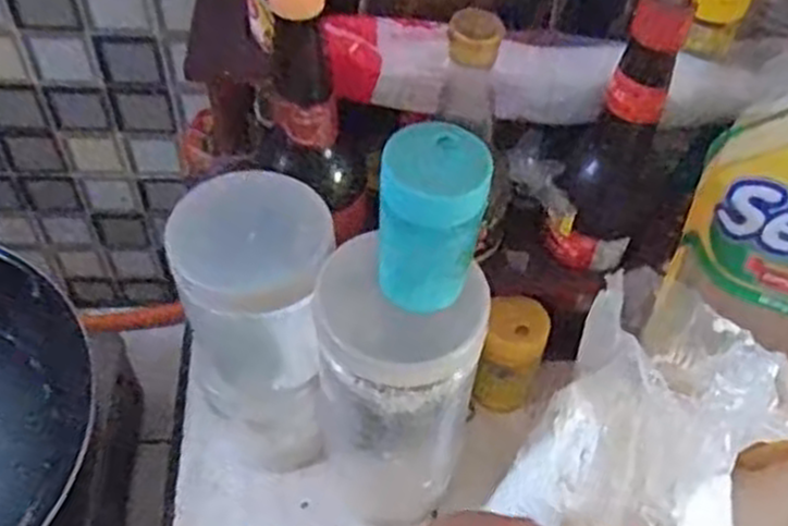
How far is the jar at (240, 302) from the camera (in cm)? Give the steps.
Edge pixels: (255, 168), (255, 465)
Real size ≈ 18.4 cm
Size in pixels = 465 - 168 = 297 px
Focal length ≈ 850 px
Distance from the camera = focal length * real size / size in pixels = 850 * 18.4 / 297 = 52.7 cm
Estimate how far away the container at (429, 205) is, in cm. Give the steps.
Edge pixels: (445, 122), (410, 312)
Real size ≈ 9.3 cm
Size in pixels = sqrt((445 - 410)^2 + (312 - 122)^2) = 193 px
Distance from the camera = focal length * real size / size in pixels = 850 * 9.3 / 193 = 41.0 cm
